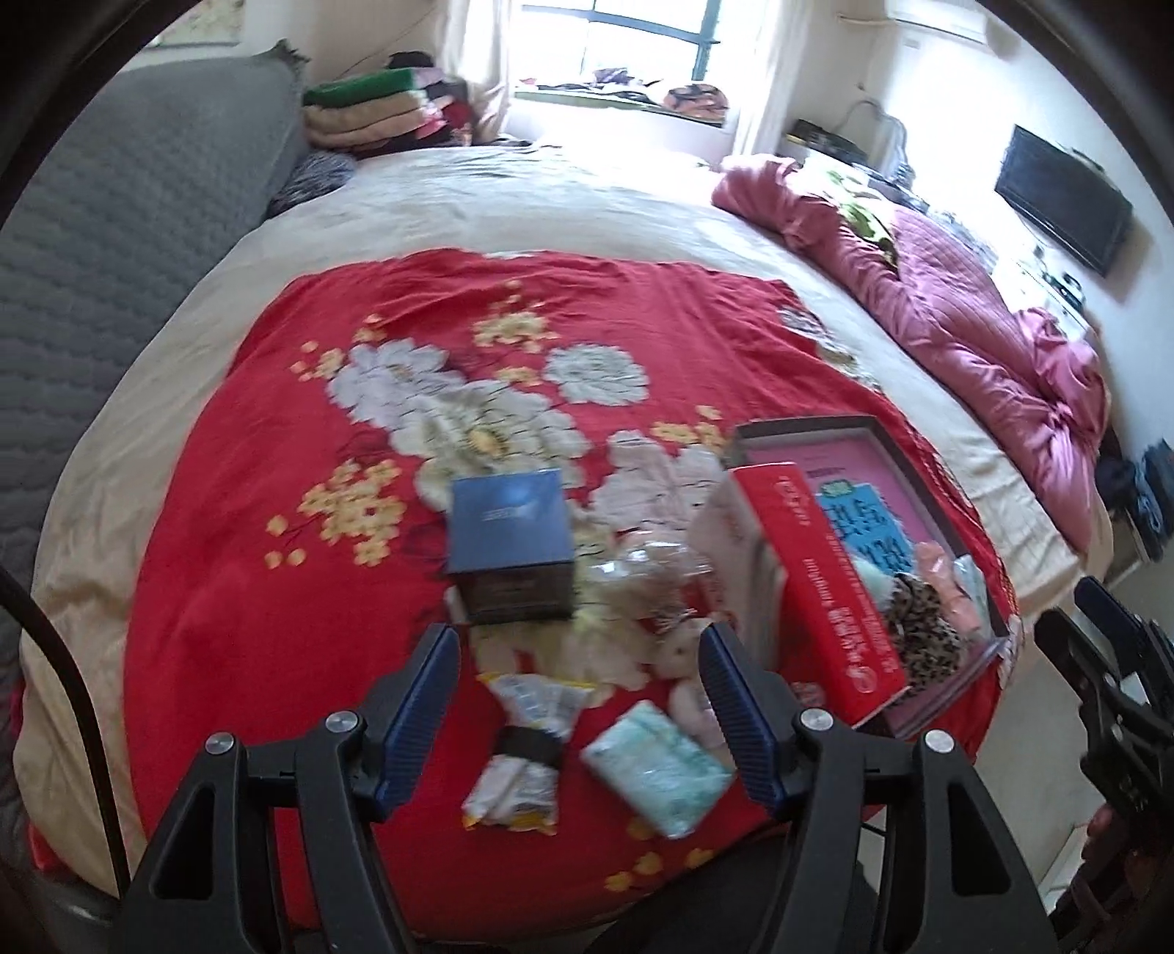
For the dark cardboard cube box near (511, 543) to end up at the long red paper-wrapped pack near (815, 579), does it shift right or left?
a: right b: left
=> a
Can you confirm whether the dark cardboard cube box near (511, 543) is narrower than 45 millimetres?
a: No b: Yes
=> a
